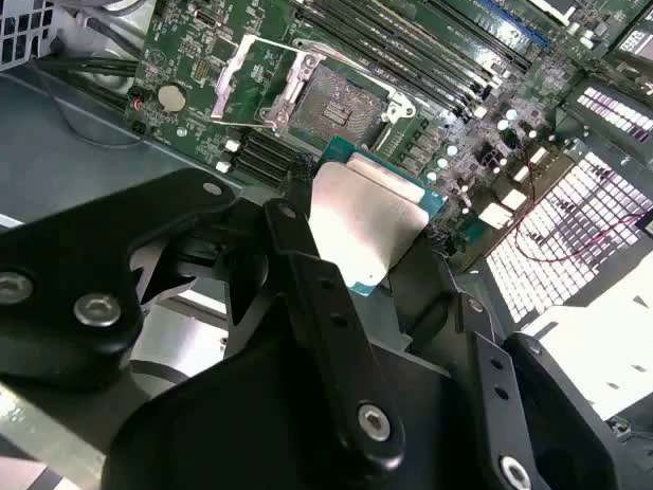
distance from camera to the cpu cover at x=225, y=87 (millimeters) ... 260
distance from camera to the spot at x=381, y=167 (millimeters) ... 138
distance from camera to the spot at x=634, y=166 (millimeters) ... 253
distance from camera to the spot at x=269, y=399 (millimeters) ... 65
distance from camera to the spot at x=43, y=248 (millimeters) ... 66
distance from camera to the spot at x=366, y=257 (millimeters) ... 156
Distance (the spot at x=381, y=167, the cpu cover at x=225, y=87) (millimeters) ... 163
deeper of the spot at x=305, y=261 and the spot at x=181, y=165 ... spot at x=181, y=165
